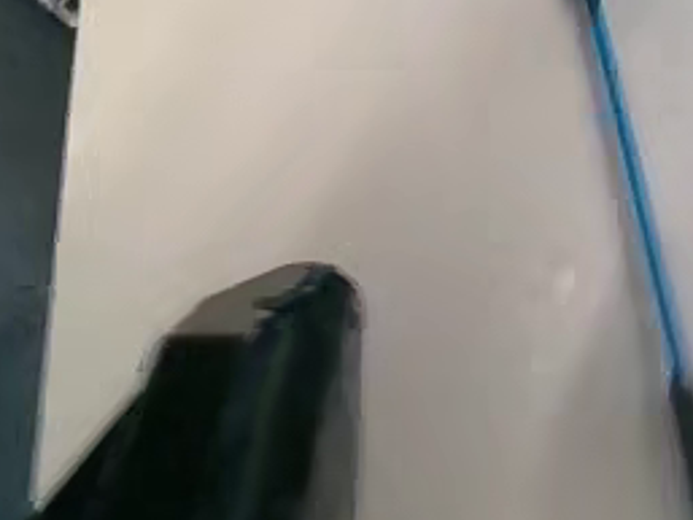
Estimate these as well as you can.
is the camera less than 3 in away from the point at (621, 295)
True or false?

false

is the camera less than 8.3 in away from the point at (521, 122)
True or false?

true

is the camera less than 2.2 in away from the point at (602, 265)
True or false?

false

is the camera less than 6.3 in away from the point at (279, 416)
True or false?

true

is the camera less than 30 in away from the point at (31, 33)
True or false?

true

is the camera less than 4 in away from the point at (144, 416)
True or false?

true

